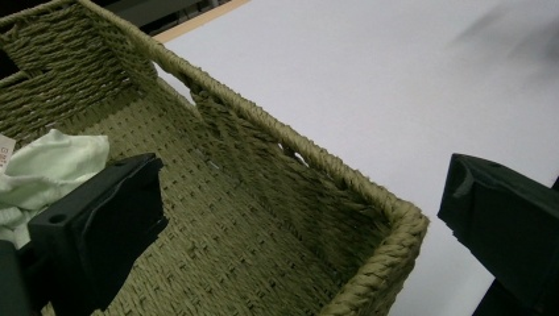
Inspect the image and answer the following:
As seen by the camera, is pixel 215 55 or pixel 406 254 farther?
pixel 215 55

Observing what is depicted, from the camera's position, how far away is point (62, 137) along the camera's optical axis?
0.25 metres

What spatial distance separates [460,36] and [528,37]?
68mm

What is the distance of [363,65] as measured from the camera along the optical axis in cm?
33.6

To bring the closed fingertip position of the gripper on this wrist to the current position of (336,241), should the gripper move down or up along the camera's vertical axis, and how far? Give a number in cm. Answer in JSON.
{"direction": "down", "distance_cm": 3.9}

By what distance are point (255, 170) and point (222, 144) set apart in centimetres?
3.5

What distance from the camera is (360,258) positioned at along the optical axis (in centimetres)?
13.1

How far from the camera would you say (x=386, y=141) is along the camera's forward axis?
253 millimetres

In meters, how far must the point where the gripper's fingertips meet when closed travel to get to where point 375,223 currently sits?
0.03

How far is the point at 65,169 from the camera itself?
0.779 ft

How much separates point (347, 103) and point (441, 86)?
0.10 meters

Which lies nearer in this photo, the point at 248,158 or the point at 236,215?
the point at 248,158

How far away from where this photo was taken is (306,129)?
10.93 inches

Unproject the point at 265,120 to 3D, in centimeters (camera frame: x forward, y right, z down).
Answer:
(11.5, -0.6, -1.5)

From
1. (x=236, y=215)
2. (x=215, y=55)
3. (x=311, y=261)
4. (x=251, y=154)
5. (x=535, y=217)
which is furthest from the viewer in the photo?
(x=215, y=55)

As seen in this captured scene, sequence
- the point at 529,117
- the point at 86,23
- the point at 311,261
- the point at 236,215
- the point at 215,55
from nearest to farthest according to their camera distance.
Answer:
1. the point at 311,261
2. the point at 236,215
3. the point at 529,117
4. the point at 86,23
5. the point at 215,55

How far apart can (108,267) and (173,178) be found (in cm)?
19.5

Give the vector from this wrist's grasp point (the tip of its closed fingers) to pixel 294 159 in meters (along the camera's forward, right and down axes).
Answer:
(0.003, -0.004, -0.001)

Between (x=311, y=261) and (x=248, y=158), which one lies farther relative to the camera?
(x=311, y=261)

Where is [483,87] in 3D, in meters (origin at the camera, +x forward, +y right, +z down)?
(0.284, 0.204, -0.071)

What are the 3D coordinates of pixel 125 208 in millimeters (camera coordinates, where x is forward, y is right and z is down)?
(74, -40, 13)

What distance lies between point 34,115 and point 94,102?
60mm

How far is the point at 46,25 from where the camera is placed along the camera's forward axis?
0.936 ft

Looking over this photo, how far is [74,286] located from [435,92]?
31.7 cm

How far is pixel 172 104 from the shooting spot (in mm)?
252

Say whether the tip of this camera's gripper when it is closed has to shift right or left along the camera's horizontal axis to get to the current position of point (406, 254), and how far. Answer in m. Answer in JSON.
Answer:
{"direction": "right", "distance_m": 0.024}

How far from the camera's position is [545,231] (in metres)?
0.06
